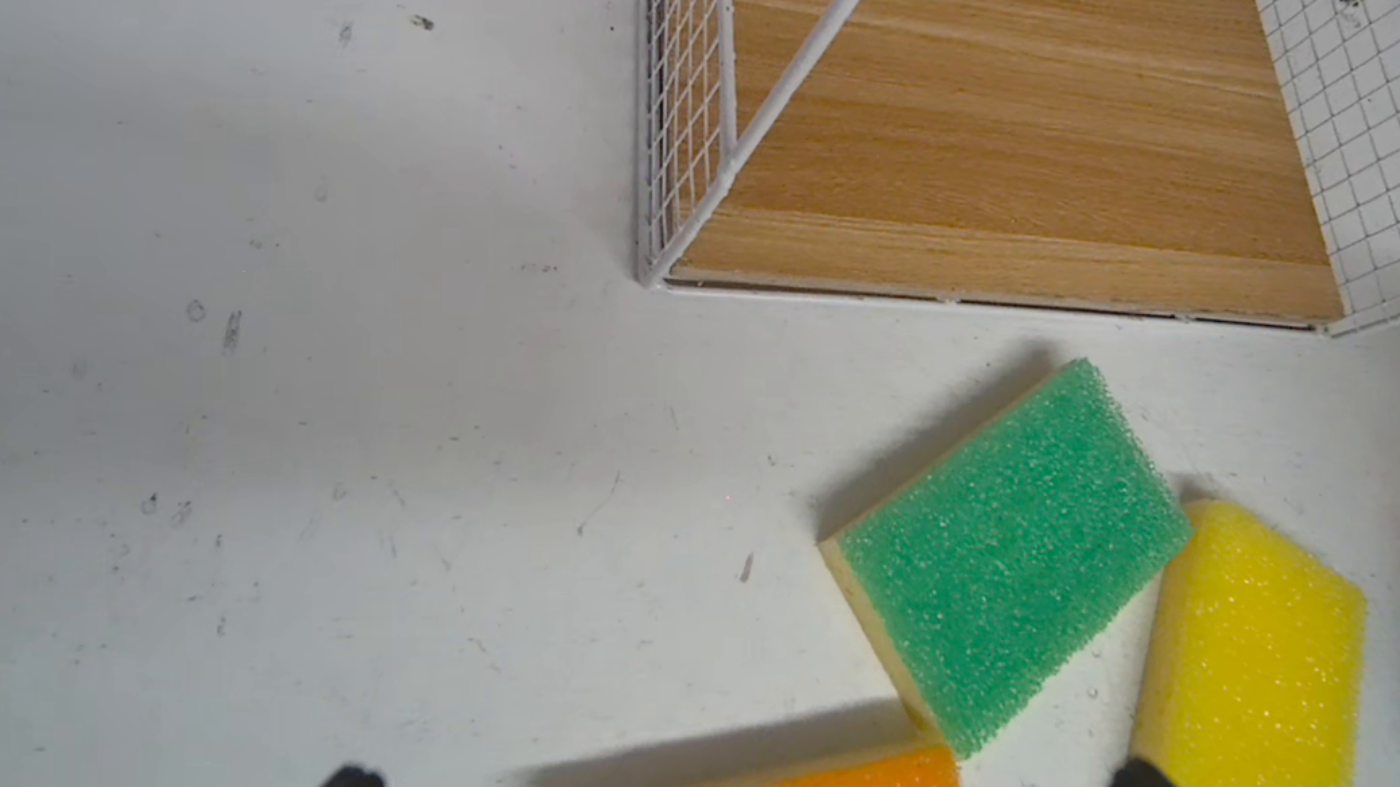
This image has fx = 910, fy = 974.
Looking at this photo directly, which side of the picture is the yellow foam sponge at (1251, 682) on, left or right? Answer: right
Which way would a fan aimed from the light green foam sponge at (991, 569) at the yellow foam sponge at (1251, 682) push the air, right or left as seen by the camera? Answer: right
